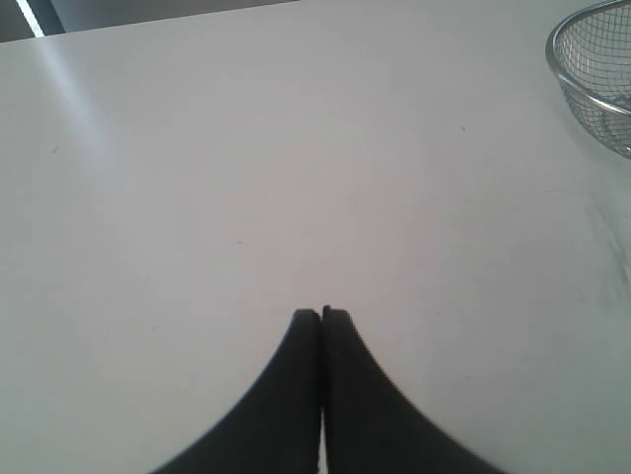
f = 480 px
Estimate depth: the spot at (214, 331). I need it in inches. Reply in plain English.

The estimated depth of the spot at (214, 331) from the camera is 10.9 inches.

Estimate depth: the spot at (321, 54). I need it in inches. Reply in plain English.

The estimated depth of the spot at (321, 54) from the camera is 20.8 inches.

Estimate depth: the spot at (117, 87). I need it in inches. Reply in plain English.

The estimated depth of the spot at (117, 87) from the camera is 20.7 inches.

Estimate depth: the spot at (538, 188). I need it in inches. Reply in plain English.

The estimated depth of the spot at (538, 188) from the camera is 13.2 inches.

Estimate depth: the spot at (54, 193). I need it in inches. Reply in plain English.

The estimated depth of the spot at (54, 193) from the camera is 15.4 inches.

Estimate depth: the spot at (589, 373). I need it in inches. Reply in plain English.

The estimated depth of the spot at (589, 373) from the camera is 9.3 inches.

